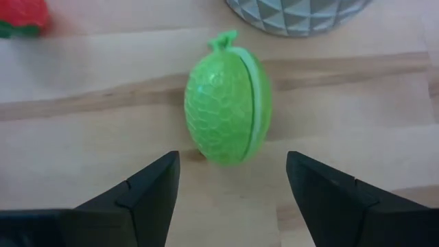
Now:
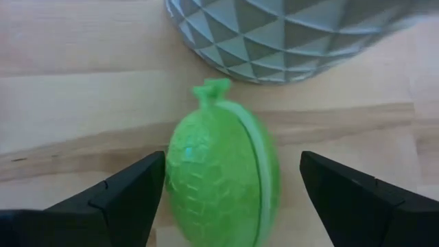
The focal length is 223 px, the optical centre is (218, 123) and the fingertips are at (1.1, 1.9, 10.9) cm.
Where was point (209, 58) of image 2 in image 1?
[248, 13]
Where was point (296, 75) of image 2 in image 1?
[319, 23]
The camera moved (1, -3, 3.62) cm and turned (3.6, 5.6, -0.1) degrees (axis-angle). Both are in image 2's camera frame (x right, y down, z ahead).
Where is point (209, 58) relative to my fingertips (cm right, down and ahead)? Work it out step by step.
In image 1: (248, 13)
Lens distortion: small
With the camera's turn undone = (248, 13) rotated by (-3.6, -5.6, 0.1) degrees = (226, 31)
Disparity in y = 31 - 58 = -27 px
Pixels from centre = 31 - 123 = -92 px
Depth = (focal length × move down - pixels from centre × move ahead) / disparity = (223 × (-3) - (-92) × 3.62) / (-27) = (-669 - (-333.04)) / (-27) = -335.96 / (-27) = 12.4 cm
Right of the camera = (x - centre x) × depth / focal length = (209 - 218) × 12.4 / 223 = -0.5 cm
Down from the camera = (y - centre y) × depth / focal length = (58 - 123) × 12.4 / 223 = -3.6 cm
Offset = (right, down, depth) - fingertips = (-0.5, -3.6, 12.4) - (1.1, 1.9, 10.9) = (-1.6, -5.5, 1.5) cm
Between the fingers? no
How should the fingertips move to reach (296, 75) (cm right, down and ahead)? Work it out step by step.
In image 1: (319, 23)
Lens distortion: small
With the camera's turn undone = (319, 23) rotated by (-3.6, -5.6, 0.1) degrees = (292, 43)
Disparity in y = 43 - 75 = -32 px
Pixels from centre = 43 - 123 = -80 px
Depth = (focal length × move down - pixels from centre × move ahead) / disparity = (223 × (-3) - (-80) × 3.62) / (-32) = (-669 - (-289.6)) / (-32) = -379.4 / (-32) = 11.9 cm
Right of the camera = (x - centre x) × depth / focal length = (296 - 218) × 11.9 / 223 = 4.2 cm
Down from the camera = (y - centre y) × depth / focal length = (75 - 123) × 11.9 / 223 = -2.6 cm
Offset = (right, down, depth) - fingertips = (4.2, -2.6, 11.9) - (1.1, 1.9, 10.9) = (3.1, -4.5, 1.0) cm
Between the fingers? no
